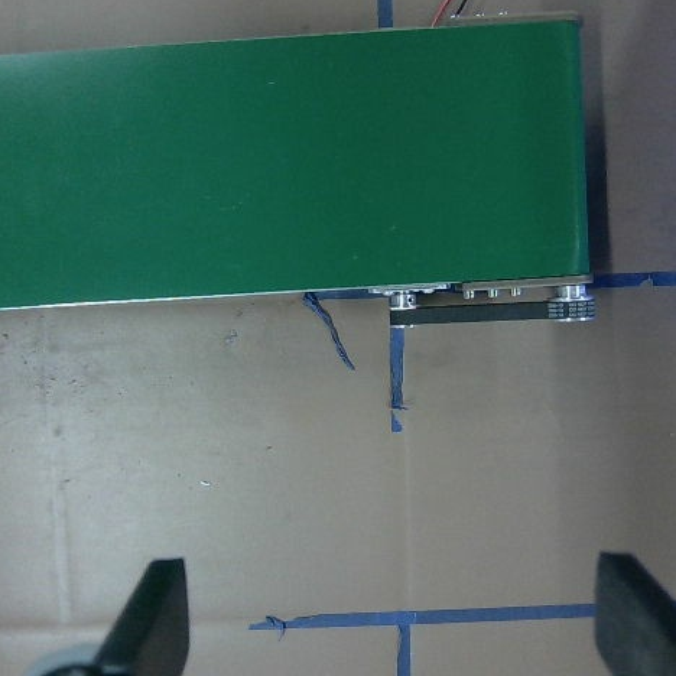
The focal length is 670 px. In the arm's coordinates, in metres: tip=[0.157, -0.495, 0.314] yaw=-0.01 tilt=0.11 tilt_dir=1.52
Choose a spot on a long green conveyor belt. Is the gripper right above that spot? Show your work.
Long green conveyor belt: pixel (382, 156)
Where the gripper would land: (355, 410)
Offset right in the image ≈ 0.018 m
Offset up in the image ≈ 0.161 m
Image right, in the arm's axes = (cos(yaw), sin(yaw)) = (cos(-0.01), sin(-0.01)) = (1.000, -0.010)
Image up, in the arm's axes = (-sin(yaw), cos(yaw)) = (0.010, 1.000)
Move = offset right × image right + offset up × image up = 0.018 × (1.000, -0.010) + 0.161 × (0.010, 1.000) = (0.020, 0.161) m
New position = tip + move = (0.157, -0.495) + (0.020, 0.161) = (0.177, -0.334) m
Distance to move = √(0.020² + 0.161²) = 0.162 m
Lined up (within 0.02 m)? 0.162 ≥ 0.02, so no
